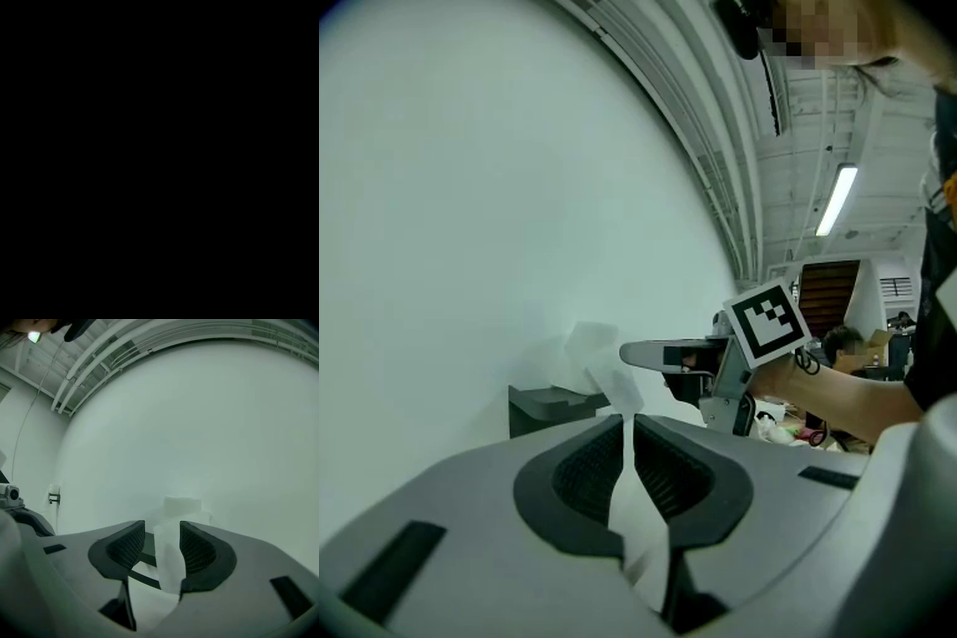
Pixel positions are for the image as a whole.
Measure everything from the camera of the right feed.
How long would a straight line from the point at column 598, row 213 to the point at column 589, row 191 be?
A) 56 mm
B) 37 mm
A
How long would a straight line from the point at column 744, row 233 to the point at column 584, row 206 be?
A) 2309 mm
B) 6944 mm
C) 12043 mm
D) 4004 mm
A
How long would a straight line from the point at column 554, row 346 to the point at column 743, row 285 be?
A) 2186 mm
B) 6037 mm
C) 4303 mm
D) 3067 mm
C
Need depth of the point at column 598, row 213 from the camera.
A) 613 mm
B) 394 mm
B
The point at column 743, row 285 closer than 7400 mm to the lens?
A) Yes
B) No
A
From this vantage point, how far off is the point at column 752, row 444?
A) 33 mm
B) 64 mm
B
Which lies at a shorter distance from the camera: the point at column 554, row 346 or the point at column 589, row 191?
A) the point at column 554, row 346
B) the point at column 589, row 191
A
